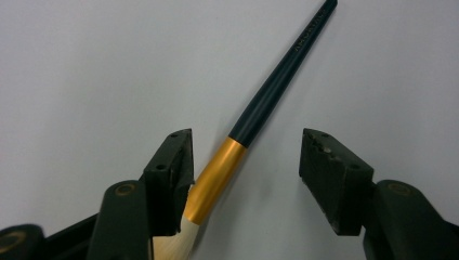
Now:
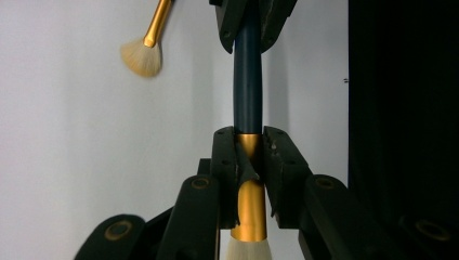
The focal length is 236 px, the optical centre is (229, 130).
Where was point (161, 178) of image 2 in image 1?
[238, 86]
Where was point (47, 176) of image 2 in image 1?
[94, 51]
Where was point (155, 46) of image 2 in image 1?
out of view
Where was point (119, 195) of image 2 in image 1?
[177, 94]
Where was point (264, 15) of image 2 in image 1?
moved
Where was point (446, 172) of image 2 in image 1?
out of view
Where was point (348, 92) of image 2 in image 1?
out of view
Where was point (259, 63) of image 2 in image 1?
moved
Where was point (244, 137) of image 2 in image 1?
moved
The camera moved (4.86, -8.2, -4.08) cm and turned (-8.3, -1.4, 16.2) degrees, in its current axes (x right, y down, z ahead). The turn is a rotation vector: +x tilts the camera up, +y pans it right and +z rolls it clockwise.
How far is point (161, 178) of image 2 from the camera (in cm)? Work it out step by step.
In image 1: (238, 86)
Lens distortion: small
Corrected for the turn = (238, 86) rotated by (8.3, 1.4, -16.2) degrees = (226, 48)
Shift in y = 48 - 178 = -130 px
Pixels from centre = 48 - 130 = -82 px
Depth = (focal length * move down - pixels from centre * move ahead) / shift = (236 * (-8.2) - (-82) * (-4.08)) / (-130) = (-1935.2 - 334.56) / (-130) = -2269.76 / (-130) = 17.5 cm
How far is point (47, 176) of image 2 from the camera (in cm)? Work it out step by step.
In image 1: (94, 51)
Lens distortion: small
Corrected for the turn = (94, 51) rotated by (8.3, 1.4, -16.2) degrees = (73, 55)
Shift in y = 55 - 176 = -121 px
Pixels from centre = 55 - 130 = -75 px
Depth = (focal length * move down - pixels from centre * move ahead) / shift = (236 * (-8.2) - (-75) * (-4.08)) / (-121) = (-1935.2 - 306) / (-121) = -2241.2 / (-121) = 18.5 cm
